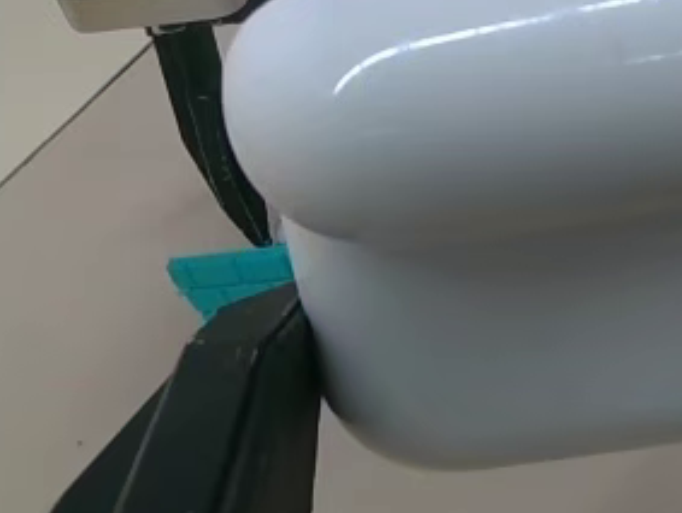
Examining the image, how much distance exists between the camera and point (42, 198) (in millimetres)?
407

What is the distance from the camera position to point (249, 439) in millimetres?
71

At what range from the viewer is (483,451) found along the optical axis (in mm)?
90

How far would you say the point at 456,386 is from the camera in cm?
8.7

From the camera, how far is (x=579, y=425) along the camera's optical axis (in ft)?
0.287

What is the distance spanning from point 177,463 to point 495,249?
3.1 centimetres

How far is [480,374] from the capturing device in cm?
8.6

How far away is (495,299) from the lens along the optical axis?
0.272 ft

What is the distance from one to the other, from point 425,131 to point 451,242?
11 mm

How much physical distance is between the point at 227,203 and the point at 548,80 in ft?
0.747

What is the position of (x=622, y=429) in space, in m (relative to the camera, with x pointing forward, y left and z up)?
(0.087, -0.027, -0.016)

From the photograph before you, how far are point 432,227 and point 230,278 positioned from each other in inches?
6.71

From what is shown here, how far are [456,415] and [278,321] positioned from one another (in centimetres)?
1.9

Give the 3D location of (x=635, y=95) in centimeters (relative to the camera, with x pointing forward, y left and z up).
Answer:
(6.7, -2.1, 1.2)

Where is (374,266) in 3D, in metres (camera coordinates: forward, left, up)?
(0.082, -0.003, -0.001)

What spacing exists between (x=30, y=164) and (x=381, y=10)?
15.59 inches

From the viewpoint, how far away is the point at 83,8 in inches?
7.93

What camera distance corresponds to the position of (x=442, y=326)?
84mm
